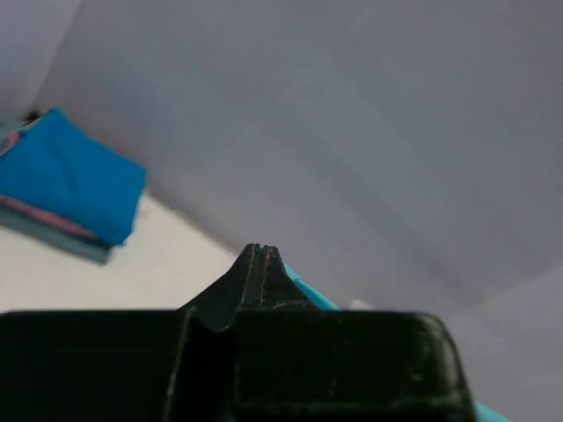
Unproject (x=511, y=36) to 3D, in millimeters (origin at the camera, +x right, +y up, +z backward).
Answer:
(413, 311, -596)

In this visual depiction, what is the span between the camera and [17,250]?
56.3 cm

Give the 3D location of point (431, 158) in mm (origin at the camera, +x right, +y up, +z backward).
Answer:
(341, 121, -748)

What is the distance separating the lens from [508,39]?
0.60 m

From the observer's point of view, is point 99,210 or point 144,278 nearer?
point 99,210

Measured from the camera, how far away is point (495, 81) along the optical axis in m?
0.64

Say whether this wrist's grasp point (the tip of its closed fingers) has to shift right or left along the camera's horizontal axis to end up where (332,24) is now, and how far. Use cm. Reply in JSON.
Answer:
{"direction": "right", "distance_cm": 10.8}

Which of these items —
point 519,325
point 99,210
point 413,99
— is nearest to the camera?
point 99,210

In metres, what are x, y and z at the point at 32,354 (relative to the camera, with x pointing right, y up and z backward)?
(-0.023, -0.013, -0.032)

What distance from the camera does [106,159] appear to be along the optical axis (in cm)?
69.5

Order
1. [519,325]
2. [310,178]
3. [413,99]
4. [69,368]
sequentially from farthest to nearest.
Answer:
1. [519,325]
2. [310,178]
3. [413,99]
4. [69,368]

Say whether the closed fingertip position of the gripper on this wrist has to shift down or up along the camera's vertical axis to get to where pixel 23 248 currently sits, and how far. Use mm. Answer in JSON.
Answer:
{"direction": "down", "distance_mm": 40}

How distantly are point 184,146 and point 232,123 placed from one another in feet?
0.41

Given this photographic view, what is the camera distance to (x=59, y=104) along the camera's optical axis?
2.377 ft

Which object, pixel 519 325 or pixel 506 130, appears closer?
pixel 506 130

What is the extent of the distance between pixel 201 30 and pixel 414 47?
1.268ft

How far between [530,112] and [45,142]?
91.1 centimetres

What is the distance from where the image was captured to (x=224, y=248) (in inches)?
36.88

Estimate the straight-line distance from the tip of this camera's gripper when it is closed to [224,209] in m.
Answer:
0.73

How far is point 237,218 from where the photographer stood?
88.0 cm

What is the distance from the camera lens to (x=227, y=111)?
0.71 meters

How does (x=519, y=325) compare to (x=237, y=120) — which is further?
(x=519, y=325)

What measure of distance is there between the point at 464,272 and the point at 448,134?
0.43 metres

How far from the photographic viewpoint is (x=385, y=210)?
0.84 m

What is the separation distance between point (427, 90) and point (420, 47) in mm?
81

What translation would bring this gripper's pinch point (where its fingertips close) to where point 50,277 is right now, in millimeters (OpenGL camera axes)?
(-372, -89, -426)

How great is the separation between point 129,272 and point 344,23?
0.62 meters
